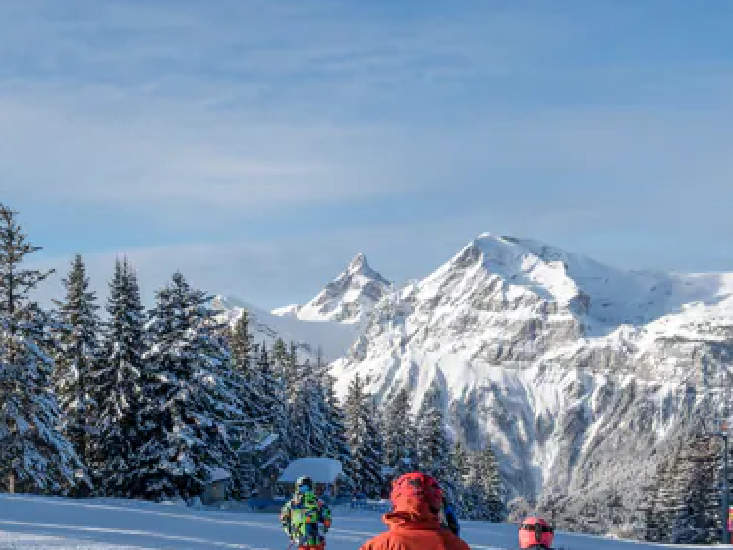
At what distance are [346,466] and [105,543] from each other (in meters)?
43.1

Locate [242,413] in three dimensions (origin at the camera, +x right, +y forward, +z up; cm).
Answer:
(-583, 4197, -642)

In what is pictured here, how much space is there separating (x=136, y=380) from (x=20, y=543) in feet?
70.5

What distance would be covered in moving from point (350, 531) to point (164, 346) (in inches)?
602

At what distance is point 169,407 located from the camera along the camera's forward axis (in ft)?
109

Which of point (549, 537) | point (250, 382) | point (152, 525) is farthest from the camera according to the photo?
point (250, 382)

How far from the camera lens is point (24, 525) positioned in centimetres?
1438

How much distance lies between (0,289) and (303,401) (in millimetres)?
24372

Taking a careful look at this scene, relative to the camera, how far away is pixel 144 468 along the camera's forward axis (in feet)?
107

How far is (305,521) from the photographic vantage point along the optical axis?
10.7 meters

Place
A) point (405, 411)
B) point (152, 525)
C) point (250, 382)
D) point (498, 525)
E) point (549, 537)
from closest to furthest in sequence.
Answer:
point (549, 537) → point (152, 525) → point (498, 525) → point (250, 382) → point (405, 411)

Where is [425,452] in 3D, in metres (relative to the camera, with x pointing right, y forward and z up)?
(3.51, 64.74, -12.18)

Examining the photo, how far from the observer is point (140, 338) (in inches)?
1342

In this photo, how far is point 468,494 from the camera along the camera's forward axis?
3148 inches

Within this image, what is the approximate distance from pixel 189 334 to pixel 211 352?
45.9 inches

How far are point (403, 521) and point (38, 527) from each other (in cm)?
1159

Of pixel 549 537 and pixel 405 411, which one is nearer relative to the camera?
pixel 549 537

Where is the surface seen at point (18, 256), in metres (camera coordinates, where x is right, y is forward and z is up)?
(-13.08, 32.64, 0.74)

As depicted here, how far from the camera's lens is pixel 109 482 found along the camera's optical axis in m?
32.9

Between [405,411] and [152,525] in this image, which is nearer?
[152,525]

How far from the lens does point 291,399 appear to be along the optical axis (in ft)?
177

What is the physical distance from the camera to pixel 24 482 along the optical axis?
2931 cm

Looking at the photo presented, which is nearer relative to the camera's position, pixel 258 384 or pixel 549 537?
pixel 549 537
